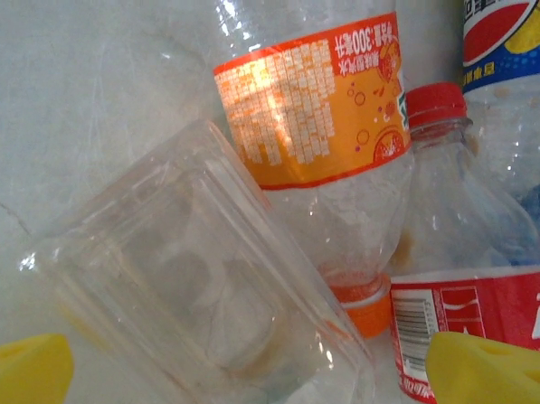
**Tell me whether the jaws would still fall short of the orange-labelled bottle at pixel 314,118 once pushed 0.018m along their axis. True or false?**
true

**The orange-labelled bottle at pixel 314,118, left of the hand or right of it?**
Right, that's it.

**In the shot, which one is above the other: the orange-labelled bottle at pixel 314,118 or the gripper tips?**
In the shot, the orange-labelled bottle at pixel 314,118 is above the gripper tips.

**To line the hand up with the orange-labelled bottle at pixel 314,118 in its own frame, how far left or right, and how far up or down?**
Shift 0.019m right and 0.054m up.

